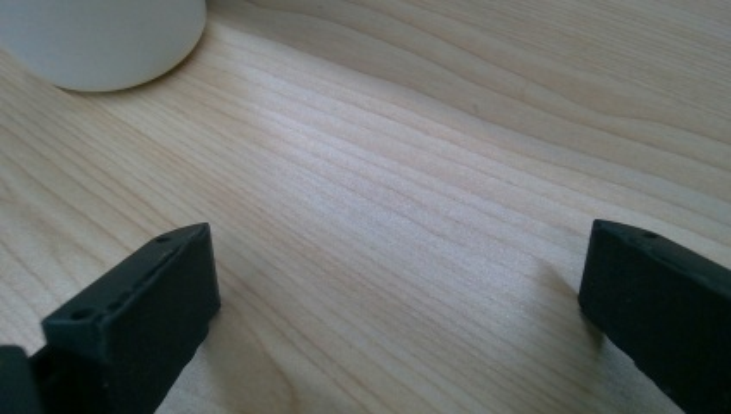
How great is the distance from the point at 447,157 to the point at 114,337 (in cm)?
9.7

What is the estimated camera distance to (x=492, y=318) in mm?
98

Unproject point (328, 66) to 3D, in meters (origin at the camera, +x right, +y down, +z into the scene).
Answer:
(-0.013, -0.052, 0.138)

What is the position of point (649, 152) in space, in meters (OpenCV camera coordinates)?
(0.092, -0.018, 0.121)

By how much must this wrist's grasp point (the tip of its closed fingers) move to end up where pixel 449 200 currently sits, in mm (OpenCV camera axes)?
(17, -8, 1)

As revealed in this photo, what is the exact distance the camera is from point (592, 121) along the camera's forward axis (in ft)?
0.415

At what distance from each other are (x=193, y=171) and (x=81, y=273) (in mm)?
41

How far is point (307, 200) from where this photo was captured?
11.3 centimetres

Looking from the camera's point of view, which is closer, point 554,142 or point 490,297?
point 490,297

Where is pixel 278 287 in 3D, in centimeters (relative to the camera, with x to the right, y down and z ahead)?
(-2.3, 2.2, 10.2)

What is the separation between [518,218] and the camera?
11.1 centimetres

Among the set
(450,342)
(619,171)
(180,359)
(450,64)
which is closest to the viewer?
(180,359)

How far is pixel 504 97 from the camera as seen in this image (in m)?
0.131

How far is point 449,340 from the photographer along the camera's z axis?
0.096 m

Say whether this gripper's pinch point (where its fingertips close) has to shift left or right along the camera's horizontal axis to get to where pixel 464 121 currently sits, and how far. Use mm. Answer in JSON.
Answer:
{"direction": "right", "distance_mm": 25}

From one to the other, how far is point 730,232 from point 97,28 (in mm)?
193

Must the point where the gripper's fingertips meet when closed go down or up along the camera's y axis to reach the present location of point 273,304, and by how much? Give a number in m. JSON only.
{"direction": "down", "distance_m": 0.020}

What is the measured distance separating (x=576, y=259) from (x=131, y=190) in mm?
134

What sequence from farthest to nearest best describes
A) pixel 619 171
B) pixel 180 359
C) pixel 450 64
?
pixel 450 64 > pixel 619 171 > pixel 180 359

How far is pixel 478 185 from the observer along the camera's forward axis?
4.55 inches

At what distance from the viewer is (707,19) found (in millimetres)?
149

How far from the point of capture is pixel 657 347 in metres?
0.067

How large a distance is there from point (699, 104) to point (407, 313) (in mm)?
127

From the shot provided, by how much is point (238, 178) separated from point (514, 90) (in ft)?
0.325

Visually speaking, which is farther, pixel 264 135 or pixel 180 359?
pixel 264 135

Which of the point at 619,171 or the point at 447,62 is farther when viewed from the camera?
the point at 447,62

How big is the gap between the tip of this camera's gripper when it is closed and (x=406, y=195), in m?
0.011
